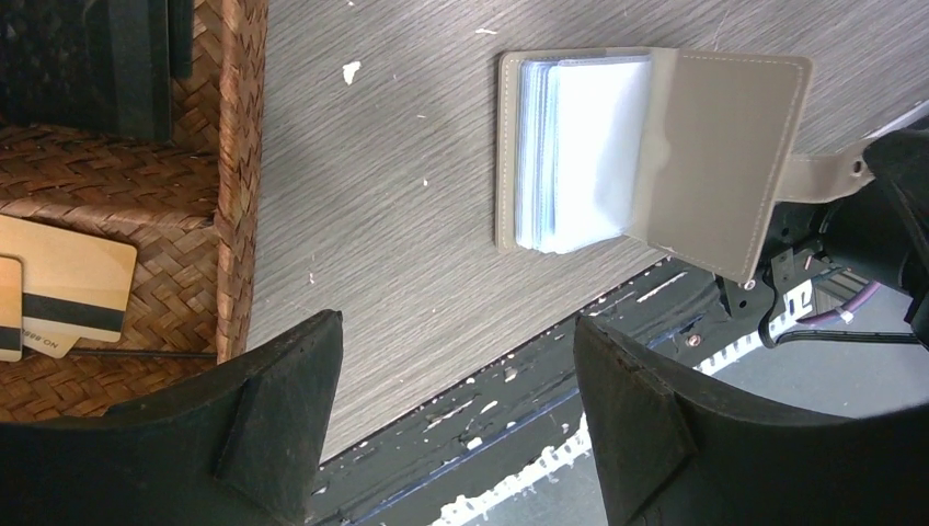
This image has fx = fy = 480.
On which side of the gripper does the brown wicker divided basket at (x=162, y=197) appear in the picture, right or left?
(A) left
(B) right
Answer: (A)
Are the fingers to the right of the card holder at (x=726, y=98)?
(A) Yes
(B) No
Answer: (B)
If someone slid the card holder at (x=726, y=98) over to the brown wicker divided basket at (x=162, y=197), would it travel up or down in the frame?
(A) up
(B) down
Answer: (B)
